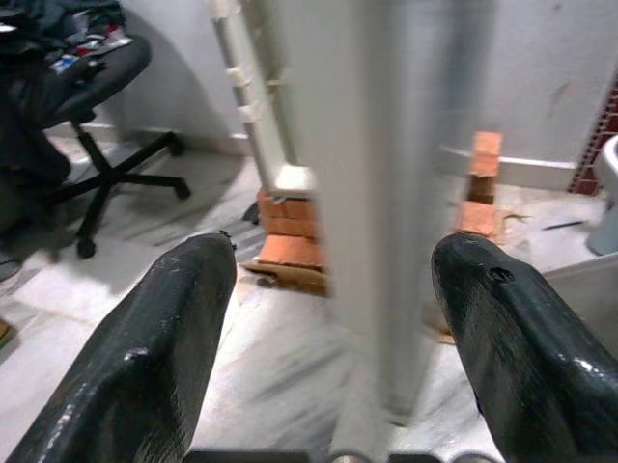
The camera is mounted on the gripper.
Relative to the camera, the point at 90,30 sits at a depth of 1066 mm.
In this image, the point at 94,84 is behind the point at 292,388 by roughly 166 mm.
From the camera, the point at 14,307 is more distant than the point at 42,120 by 200 mm.
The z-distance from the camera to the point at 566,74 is 910 mm.
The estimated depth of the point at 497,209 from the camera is 1078 mm.
